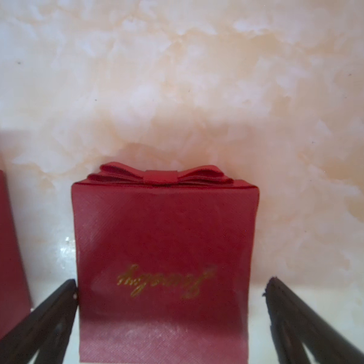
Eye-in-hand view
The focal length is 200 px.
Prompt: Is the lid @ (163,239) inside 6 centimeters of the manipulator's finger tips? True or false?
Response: True

